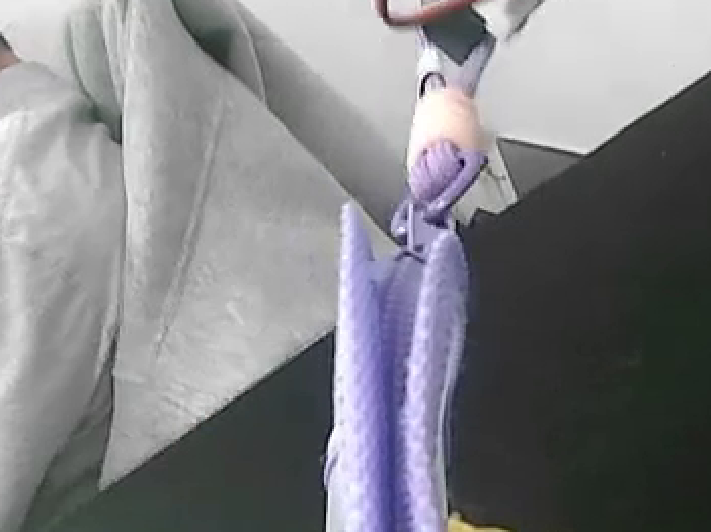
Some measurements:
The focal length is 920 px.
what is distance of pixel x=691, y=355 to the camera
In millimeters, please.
386 mm
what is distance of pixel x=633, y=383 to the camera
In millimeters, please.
389 mm
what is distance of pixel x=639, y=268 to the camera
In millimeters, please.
457 mm
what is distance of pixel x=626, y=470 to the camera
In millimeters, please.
349 mm
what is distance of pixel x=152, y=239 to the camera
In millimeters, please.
588 mm
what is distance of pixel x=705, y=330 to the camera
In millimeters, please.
394 mm
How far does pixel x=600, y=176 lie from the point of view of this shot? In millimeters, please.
551 mm
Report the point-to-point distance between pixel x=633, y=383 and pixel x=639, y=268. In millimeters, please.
88 mm
